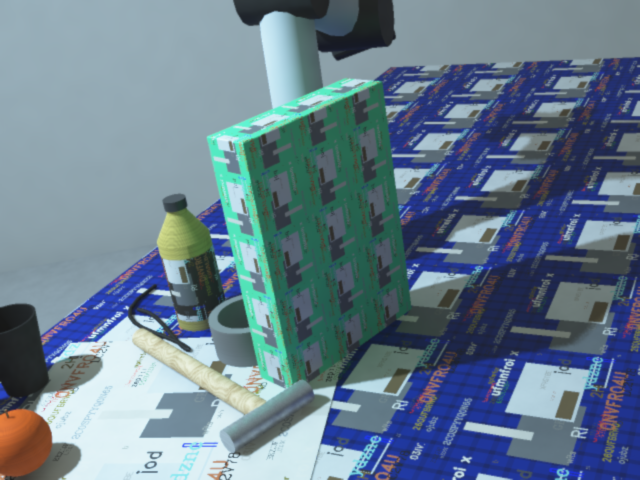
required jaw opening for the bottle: 0.07m
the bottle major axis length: 0.18m
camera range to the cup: 1.01m
